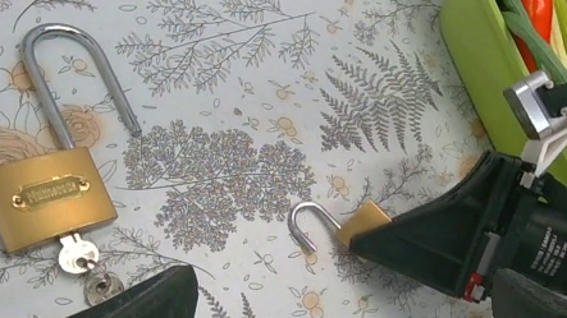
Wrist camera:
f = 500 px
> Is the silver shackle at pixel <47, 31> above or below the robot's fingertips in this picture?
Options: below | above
above
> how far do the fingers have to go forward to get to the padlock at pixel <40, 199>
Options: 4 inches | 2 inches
4 inches
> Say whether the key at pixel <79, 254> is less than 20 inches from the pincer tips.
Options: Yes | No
Yes
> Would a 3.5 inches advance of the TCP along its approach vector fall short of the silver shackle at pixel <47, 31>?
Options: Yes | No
Yes
